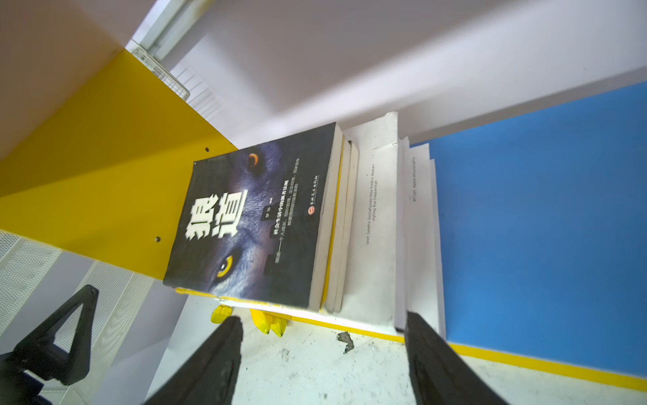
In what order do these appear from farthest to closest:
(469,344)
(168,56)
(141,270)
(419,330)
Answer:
(168,56) → (141,270) → (469,344) → (419,330)

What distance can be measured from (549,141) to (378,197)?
163mm

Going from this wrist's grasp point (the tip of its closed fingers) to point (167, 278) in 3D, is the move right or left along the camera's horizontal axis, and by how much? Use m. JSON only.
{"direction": "left", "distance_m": 0.172}

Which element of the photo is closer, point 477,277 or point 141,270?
point 477,277

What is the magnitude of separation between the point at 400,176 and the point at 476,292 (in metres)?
0.106

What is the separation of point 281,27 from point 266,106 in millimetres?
138

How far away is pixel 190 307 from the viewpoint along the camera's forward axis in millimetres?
630

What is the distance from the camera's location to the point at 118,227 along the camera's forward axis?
23.3 cm

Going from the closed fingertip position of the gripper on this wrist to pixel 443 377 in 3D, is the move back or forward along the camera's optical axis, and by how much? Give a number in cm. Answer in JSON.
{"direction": "back", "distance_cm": 2.9}

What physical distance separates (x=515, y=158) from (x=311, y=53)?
280 mm

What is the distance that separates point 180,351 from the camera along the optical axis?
1.845ft

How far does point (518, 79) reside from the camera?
1.006 feet

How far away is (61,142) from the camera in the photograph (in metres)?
0.206

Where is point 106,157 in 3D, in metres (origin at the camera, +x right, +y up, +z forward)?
(-0.217, 0.038, 0.231)

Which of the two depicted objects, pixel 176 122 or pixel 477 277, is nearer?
pixel 477 277

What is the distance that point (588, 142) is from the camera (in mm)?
188

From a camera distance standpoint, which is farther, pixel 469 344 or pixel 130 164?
pixel 130 164

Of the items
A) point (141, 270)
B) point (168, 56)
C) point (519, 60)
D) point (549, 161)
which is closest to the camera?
point (549, 161)

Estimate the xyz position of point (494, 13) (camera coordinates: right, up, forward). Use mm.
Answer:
(200, 195, 258)

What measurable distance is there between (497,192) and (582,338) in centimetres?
10.9

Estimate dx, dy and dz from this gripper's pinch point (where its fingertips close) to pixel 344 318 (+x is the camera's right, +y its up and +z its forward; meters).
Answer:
(0.018, -0.032, 0.072)

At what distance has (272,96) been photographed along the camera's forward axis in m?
0.403

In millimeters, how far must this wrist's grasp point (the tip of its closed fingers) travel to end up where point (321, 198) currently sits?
97

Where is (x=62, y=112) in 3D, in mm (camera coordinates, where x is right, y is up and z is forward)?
(-236, 72, 208)

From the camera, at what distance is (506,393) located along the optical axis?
242 millimetres

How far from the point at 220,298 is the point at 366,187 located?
0.534 feet

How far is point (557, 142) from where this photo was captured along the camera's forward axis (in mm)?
201
